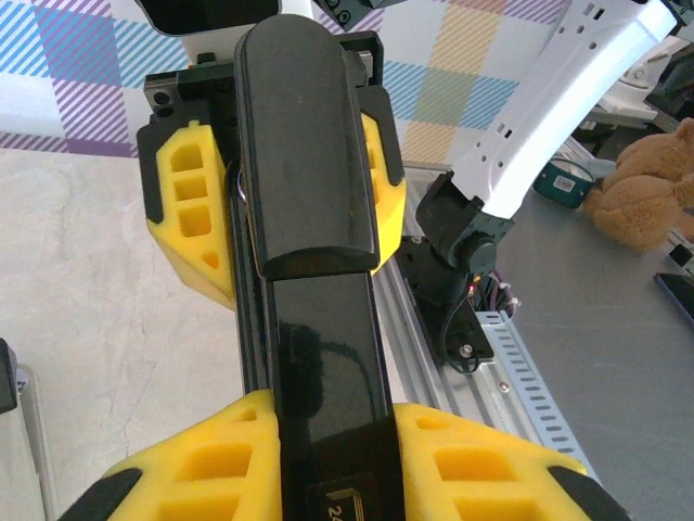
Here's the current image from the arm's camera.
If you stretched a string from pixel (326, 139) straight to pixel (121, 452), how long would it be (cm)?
Close to 33.4 centimeters.

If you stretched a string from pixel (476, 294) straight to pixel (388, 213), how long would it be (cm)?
Close to 43.0 centimeters.

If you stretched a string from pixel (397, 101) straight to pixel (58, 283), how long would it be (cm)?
Close to 53.1 centimeters.

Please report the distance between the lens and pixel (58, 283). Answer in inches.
The camera is 16.6 inches from pixel (58, 283).

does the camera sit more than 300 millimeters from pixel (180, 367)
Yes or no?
Yes.

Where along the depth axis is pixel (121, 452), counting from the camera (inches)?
About 12.7 inches.

